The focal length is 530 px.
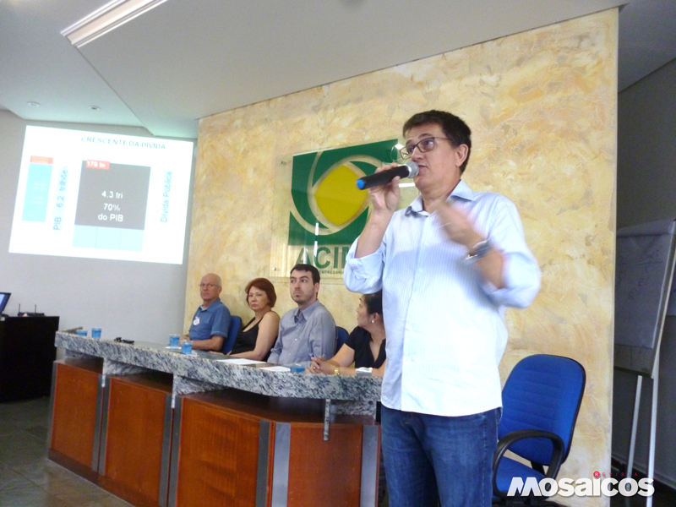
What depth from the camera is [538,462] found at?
7.14 feet

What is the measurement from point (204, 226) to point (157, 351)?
2720mm

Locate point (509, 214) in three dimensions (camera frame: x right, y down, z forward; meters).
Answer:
(0.38, -0.09, 1.18)

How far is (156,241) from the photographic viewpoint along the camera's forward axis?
594 centimetres

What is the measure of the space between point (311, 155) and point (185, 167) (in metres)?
2.22

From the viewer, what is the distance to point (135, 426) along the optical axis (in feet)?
8.87

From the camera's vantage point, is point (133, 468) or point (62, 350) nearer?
point (133, 468)

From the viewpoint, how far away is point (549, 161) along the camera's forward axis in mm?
3182

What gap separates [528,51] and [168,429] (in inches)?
118

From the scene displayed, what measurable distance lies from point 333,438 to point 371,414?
0.20 m

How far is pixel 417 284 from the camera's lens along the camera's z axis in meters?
1.24

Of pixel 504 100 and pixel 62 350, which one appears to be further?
pixel 62 350

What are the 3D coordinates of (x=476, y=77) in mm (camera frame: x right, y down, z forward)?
(914, -1165, 3533)

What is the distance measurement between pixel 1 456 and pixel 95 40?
9.45 ft

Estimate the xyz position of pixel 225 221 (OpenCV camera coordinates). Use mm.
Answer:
(-1061, -298, 5023)

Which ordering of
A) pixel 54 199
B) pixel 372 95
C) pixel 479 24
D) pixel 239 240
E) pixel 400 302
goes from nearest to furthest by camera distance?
1. pixel 400 302
2. pixel 479 24
3. pixel 372 95
4. pixel 239 240
5. pixel 54 199

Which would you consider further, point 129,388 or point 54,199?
point 54,199

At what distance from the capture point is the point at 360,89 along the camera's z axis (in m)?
4.14

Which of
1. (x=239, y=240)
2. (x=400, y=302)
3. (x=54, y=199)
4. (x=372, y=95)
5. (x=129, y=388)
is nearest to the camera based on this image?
(x=400, y=302)

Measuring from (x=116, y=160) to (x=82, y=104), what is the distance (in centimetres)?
72

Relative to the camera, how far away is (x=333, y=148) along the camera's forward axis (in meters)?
4.23

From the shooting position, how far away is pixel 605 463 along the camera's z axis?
2859mm

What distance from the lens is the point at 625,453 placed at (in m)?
3.80
